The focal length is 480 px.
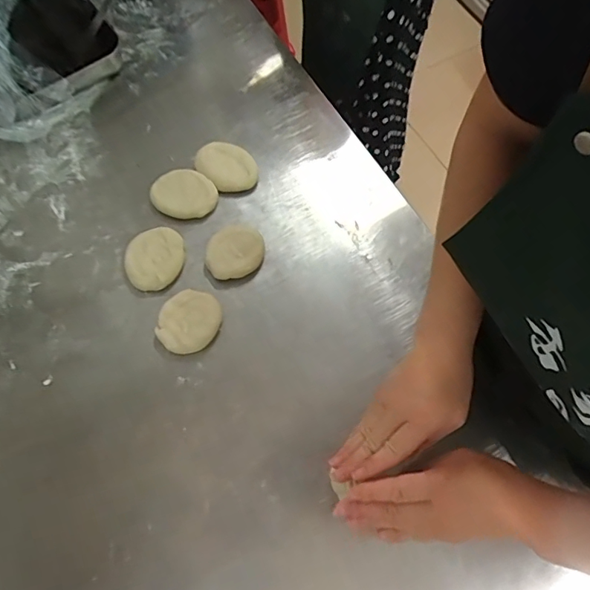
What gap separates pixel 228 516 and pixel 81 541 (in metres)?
0.141

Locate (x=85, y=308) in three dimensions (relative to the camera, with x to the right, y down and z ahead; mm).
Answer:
(-244, 15, 557)

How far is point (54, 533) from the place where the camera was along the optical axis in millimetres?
458

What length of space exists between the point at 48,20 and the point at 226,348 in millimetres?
521

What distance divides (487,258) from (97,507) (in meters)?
0.428

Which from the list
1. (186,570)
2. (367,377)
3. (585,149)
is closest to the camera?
(585,149)

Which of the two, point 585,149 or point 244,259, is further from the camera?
point 244,259

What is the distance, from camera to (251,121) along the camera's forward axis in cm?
67.0

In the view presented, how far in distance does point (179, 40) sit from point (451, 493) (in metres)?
0.707

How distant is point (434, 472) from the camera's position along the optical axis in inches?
15.60

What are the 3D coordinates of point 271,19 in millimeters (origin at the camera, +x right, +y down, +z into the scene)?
(-71, -834, 1443)

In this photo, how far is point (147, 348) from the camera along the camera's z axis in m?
0.544

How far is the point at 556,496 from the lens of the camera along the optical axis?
364 millimetres

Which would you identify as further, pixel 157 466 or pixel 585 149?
pixel 157 466

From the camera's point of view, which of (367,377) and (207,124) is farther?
(207,124)

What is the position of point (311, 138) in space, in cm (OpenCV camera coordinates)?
(2.4, -22.3, 67.9)

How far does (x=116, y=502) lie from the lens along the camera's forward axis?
474mm

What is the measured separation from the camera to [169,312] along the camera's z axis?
53.6 centimetres

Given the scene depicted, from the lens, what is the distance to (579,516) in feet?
1.146

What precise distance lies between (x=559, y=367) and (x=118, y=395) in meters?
0.422

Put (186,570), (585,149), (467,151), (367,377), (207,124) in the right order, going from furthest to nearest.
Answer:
(207,124) → (367,377) → (186,570) → (467,151) → (585,149)

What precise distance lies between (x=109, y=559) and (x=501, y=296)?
427 mm

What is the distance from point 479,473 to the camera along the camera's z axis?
38.6 centimetres
